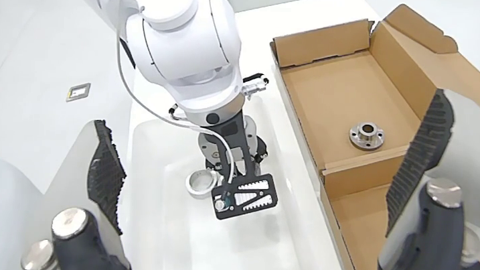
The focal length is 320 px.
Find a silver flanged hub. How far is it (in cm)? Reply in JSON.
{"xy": [367, 137], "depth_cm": 51.7}
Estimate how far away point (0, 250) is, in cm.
37.7
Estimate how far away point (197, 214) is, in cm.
46.9
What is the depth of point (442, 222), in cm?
7.3
